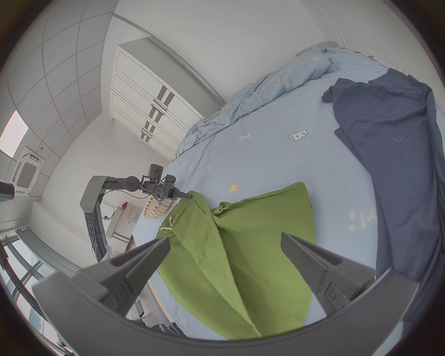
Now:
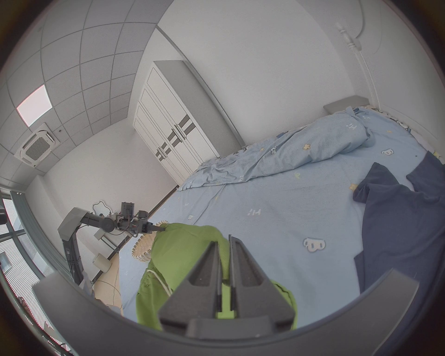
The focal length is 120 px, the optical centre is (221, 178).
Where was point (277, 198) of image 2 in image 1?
[261, 122]
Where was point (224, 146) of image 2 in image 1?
[206, 108]
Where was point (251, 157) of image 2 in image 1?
[233, 104]
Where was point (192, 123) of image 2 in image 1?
[170, 92]
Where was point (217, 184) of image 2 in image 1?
[207, 137]
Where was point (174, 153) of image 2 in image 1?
[159, 129]
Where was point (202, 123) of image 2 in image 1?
[180, 90]
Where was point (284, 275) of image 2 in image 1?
[281, 161]
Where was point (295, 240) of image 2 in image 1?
[282, 138]
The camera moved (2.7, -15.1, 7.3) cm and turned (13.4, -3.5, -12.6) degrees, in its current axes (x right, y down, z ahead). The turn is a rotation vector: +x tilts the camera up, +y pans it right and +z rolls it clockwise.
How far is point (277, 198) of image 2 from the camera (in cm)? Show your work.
Same point in image 1: (261, 122)
Lens distortion: too large to triangulate
Depth by eye ≈ 40.5 cm
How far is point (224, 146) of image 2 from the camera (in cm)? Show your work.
Same point in image 1: (206, 108)
Lens distortion: too large to triangulate
Depth by eye ≈ 152.8 cm
